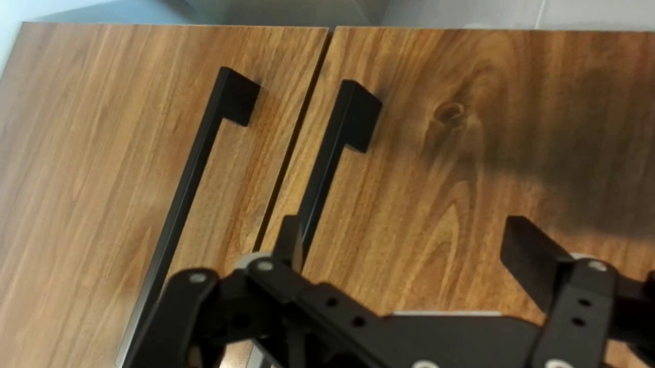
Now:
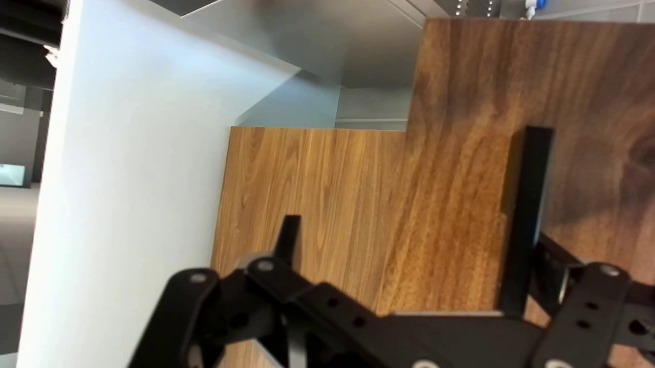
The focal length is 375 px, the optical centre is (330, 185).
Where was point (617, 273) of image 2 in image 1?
on the gripper
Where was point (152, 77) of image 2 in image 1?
out of view
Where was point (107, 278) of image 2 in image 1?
out of view
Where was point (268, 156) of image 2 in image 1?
[52, 62]
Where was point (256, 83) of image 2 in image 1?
out of view
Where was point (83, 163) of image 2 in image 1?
out of view
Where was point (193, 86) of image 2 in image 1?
out of view
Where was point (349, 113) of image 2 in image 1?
hidden
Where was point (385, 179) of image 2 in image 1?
[177, 97]
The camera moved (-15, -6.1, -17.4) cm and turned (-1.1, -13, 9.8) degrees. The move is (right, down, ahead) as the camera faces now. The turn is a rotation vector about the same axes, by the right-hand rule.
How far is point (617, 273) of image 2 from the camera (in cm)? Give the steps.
Match in image 1: it moves with the camera, so can't triangulate
Depth by eye ≈ 11.2 cm
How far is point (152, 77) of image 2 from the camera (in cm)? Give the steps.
Match in image 1: out of view, so can't triangulate
Depth by eye ≈ 73.4 cm
